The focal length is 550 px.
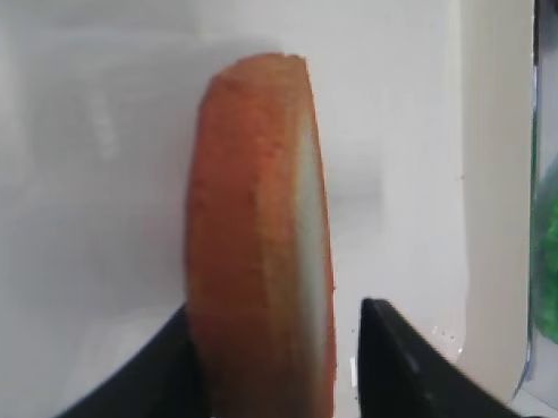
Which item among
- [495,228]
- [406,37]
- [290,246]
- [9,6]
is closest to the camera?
[290,246]

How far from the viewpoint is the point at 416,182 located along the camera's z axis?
200mm

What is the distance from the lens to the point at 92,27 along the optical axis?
14.2 centimetres

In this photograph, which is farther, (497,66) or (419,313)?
(419,313)

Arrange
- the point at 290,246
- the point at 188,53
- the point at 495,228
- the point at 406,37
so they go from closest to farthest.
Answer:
the point at 290,246, the point at 188,53, the point at 406,37, the point at 495,228

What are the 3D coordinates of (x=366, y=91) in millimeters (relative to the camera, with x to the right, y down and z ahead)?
(29, -39, 181)

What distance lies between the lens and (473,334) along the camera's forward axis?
9.07 inches

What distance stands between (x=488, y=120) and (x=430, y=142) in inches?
0.88

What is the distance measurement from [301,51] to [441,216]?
3.38 inches

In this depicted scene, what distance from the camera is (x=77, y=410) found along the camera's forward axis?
7.7 cm

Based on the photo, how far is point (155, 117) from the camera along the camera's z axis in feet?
0.509

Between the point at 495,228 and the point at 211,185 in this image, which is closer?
the point at 211,185

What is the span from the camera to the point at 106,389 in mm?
83

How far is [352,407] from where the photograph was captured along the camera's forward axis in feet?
0.715

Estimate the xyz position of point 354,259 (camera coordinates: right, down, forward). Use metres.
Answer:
(0.027, 0.018, 0.198)

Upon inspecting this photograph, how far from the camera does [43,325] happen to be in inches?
6.23

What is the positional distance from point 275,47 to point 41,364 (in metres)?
0.114

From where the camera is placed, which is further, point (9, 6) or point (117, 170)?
point (117, 170)

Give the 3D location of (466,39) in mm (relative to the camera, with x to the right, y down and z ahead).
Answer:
(65, -59, 191)

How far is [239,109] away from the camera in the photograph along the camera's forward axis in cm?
9.2

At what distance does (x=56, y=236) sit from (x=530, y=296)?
0.547 ft

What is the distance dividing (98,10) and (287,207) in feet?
0.289
